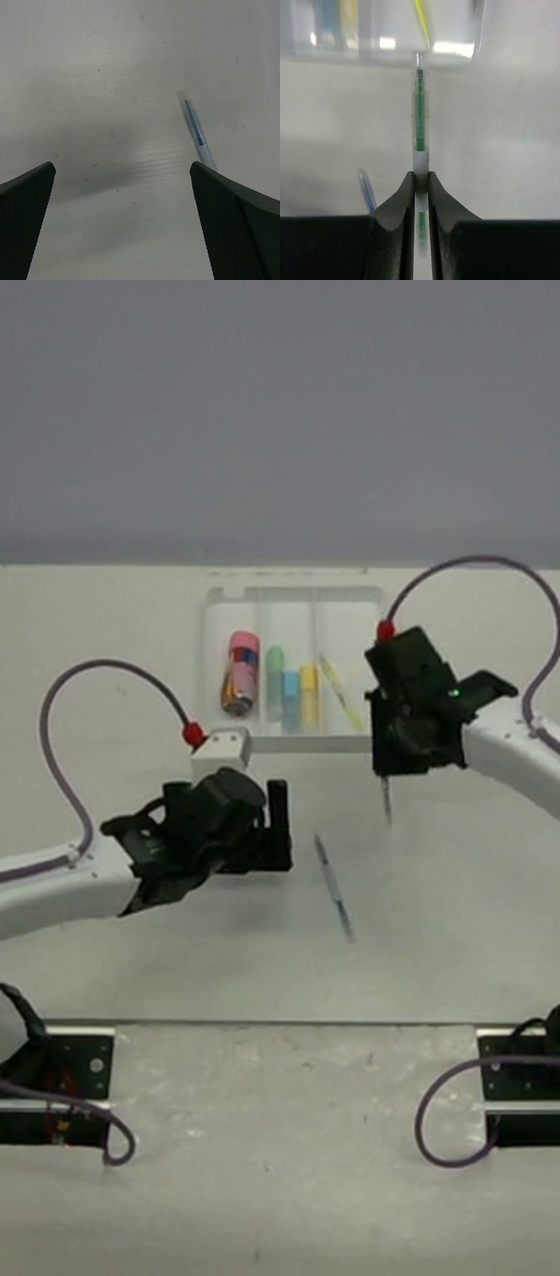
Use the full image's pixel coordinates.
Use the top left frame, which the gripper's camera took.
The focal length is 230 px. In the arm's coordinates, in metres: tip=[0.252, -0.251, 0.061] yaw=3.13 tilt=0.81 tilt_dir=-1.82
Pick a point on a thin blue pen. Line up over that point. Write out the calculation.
Thin blue pen: at (198, 131)
Where the gripper would land: (106, 166)
Gap right in the image ≈ 0.089 m
Gap up in the image ≈ 0.030 m
Image right, in the arm's axes = (cos(yaw), sin(yaw)) = (cos(3.13), sin(3.13)) = (-1.000, 0.012)
Image up, in the arm's axes = (-sin(yaw), cos(yaw)) = (-0.012, -1.000)
Move = gap right × image right + gap up × image up = 0.089 × (-1.000, 0.012) + 0.030 × (-0.012, -1.000) = (-0.089, -0.029) m
Goal = tip + move = (0.252, -0.251) + (-0.089, -0.029) = (0.163, -0.280) m
Distance to move = √((-0.089)² + (-0.029)²) = 0.094 m
Lined up to begin with (within 0.02 m)? 0.094 ≥ 0.02, so no
